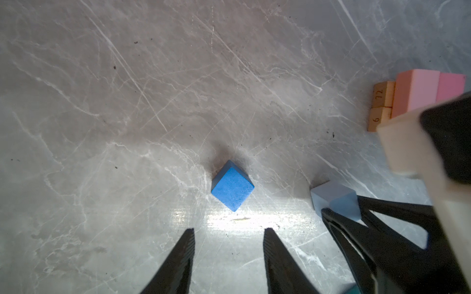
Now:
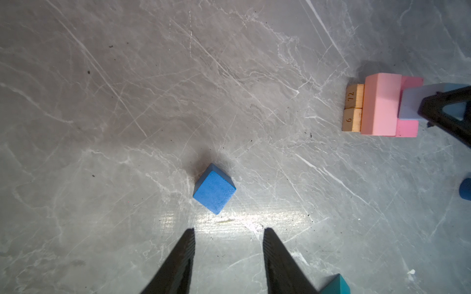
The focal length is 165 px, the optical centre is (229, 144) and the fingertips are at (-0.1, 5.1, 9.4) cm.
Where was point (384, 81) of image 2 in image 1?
[420, 78]
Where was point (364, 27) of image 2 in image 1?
[396, 20]
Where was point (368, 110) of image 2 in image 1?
[398, 109]
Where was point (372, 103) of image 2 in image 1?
[405, 101]
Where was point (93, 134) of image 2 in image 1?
[116, 127]
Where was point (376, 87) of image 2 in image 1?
[410, 85]
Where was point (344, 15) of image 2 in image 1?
[374, 7]
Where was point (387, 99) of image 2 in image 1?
[421, 98]
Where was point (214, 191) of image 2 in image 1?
[232, 188]
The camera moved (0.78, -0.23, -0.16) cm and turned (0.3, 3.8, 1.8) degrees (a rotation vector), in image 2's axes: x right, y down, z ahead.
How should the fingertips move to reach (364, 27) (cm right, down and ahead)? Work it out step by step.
In image 1: (396, 20)
Lens distortion: small
With the camera's turn undone = (396, 20) rotated by (-0.3, -3.8, -1.8) degrees = (371, 24)
Shift in x = 371 - 364 = 7 px, too small to triangulate
Depth by eye: about 19.2 cm
Right of the camera: about 15.7 cm
Down from the camera: about -12.8 cm
Offset = (right, down, depth) - fingertips = (15.7, -12.8, 19.2) - (-0.1, 5.1, 9.4) = (15.8, -17.9, 9.8) cm
Would closing now pinch that exact spot? no
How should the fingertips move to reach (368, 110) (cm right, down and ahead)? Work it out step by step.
In image 1: (398, 109)
Lens distortion: small
With the camera's turn undone = (398, 109) rotated by (-0.3, -3.8, -1.8) degrees = (376, 107)
Shift in x = 376 - 368 = 8 px, too small to triangulate
Depth by eye: about 17.9 cm
Right of the camera: about 15.1 cm
Down from the camera: about -3.4 cm
Offset = (right, down, depth) - fingertips = (15.1, -3.4, 17.9) - (-0.1, 5.1, 9.4) = (15.2, -8.5, 8.5) cm
Would closing now pinch that exact spot? no
